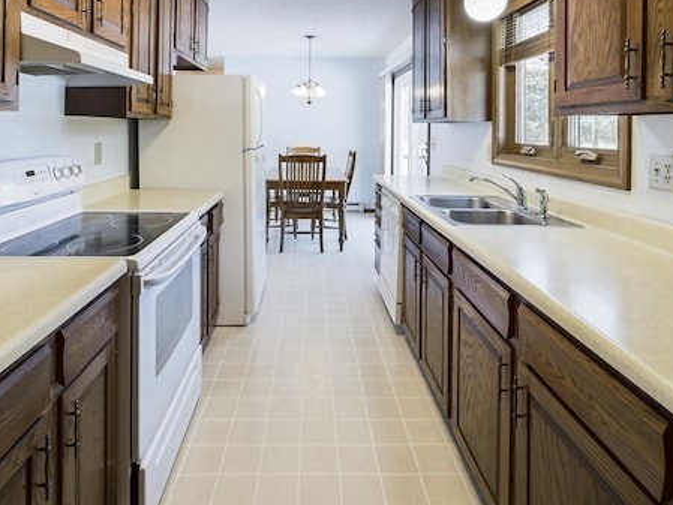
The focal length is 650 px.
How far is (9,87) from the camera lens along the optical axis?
1609 mm

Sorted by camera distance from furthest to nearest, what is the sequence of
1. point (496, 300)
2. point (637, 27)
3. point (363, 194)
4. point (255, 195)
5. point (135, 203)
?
point (363, 194), point (255, 195), point (135, 203), point (496, 300), point (637, 27)

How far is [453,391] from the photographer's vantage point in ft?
7.86

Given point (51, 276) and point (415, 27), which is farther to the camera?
point (415, 27)

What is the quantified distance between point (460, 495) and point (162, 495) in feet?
3.17

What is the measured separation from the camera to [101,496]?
5.39 feet

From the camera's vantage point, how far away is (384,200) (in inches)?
169

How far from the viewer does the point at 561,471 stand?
4.34ft

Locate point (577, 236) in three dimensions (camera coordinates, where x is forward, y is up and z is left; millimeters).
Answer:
(2200, 56, -801)

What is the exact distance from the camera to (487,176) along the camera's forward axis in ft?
12.7

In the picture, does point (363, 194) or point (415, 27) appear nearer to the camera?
point (415, 27)

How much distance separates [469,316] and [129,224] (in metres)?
1.27

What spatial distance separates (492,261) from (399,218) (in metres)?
1.86

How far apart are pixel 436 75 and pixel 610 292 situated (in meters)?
2.87

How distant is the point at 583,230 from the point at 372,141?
727 cm

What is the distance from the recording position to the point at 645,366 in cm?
97

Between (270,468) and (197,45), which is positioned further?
(197,45)

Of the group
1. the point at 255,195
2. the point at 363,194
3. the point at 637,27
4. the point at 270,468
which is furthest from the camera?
the point at 363,194

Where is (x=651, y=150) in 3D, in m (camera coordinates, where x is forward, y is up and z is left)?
(2.06, 0.32, -0.98)

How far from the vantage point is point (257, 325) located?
4063 mm

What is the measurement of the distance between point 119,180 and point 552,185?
226cm

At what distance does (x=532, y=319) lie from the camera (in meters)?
1.51

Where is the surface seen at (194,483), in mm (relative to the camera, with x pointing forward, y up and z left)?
(2216, -779, 483)
